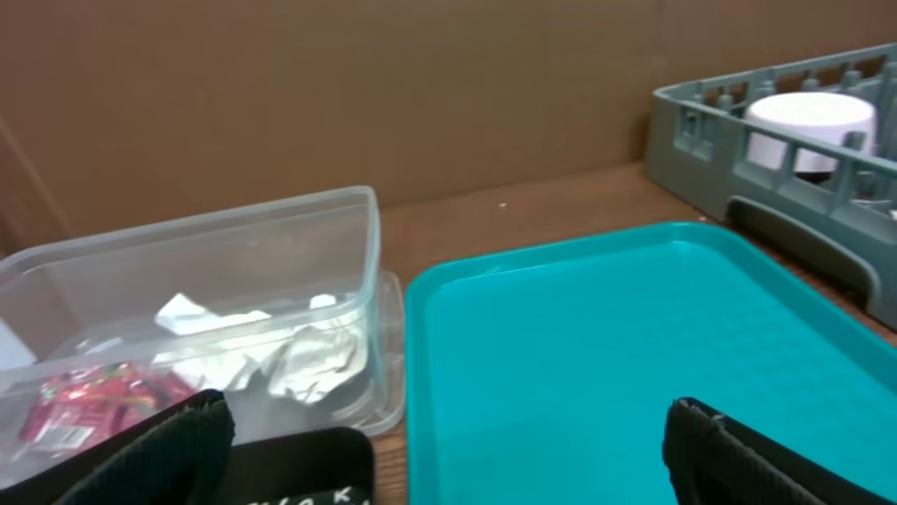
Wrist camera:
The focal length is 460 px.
Relative to the jaws, the side-to-side position of the dish rack located at [830, 219] is 29 cm right.
Measured along the approach axis, the fingertips are short of the dish rack located at [830, 219] by 25 cm.
